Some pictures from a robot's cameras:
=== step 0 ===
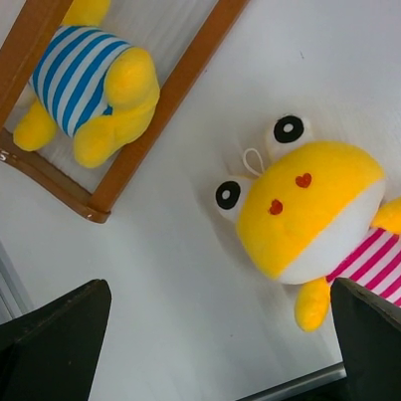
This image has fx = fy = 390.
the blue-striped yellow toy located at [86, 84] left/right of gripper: Left.
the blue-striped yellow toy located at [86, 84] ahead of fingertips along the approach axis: 7 in.
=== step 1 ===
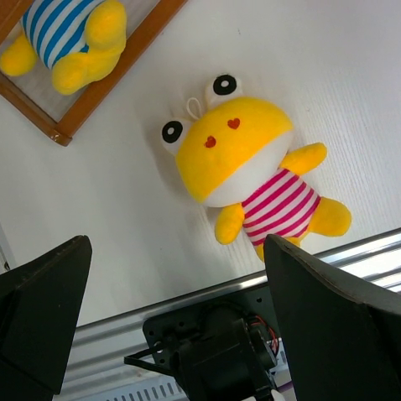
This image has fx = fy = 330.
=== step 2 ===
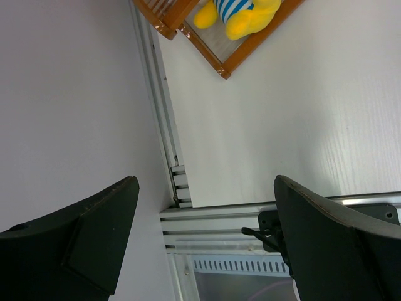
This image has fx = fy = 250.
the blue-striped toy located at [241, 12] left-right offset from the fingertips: Right by 2 in.
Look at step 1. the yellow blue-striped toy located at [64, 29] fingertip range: 9 in.
